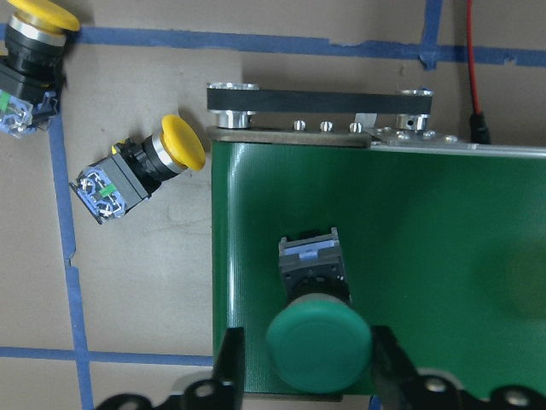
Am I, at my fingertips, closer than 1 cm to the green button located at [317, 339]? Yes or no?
no
